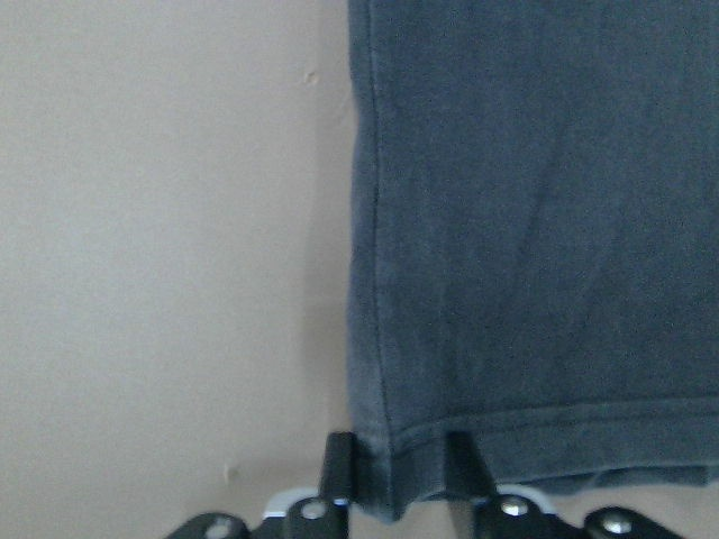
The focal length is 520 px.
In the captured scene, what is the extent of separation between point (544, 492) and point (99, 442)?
0.14 meters

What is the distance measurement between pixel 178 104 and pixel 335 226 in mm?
60

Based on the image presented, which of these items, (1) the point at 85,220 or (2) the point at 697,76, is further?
(2) the point at 697,76

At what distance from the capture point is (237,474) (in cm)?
15.1

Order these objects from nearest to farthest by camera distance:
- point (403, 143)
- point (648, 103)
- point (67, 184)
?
1. point (67, 184)
2. point (403, 143)
3. point (648, 103)

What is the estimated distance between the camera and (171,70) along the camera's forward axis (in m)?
0.16

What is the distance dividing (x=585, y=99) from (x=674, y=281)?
73mm

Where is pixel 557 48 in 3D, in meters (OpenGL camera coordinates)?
(0.070, 0.079, -0.184)

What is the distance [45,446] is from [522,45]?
19.4 cm

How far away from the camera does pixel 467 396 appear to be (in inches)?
6.71

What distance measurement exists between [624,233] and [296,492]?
14.2 centimetres

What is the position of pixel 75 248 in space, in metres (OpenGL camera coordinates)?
(-0.080, 0.007, -0.147)

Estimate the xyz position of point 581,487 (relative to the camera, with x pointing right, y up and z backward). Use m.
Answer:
(0.076, -0.074, -0.178)

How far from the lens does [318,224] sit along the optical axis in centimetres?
16.2

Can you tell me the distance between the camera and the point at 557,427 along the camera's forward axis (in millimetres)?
175

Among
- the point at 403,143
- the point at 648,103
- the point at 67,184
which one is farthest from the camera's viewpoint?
the point at 648,103

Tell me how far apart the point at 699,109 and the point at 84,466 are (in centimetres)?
23.6

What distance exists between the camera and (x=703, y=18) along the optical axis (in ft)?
0.63

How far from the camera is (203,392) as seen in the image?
0.15 metres

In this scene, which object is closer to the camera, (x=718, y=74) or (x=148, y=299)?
(x=148, y=299)

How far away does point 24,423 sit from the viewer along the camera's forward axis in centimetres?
14.1

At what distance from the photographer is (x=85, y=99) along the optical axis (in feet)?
0.50
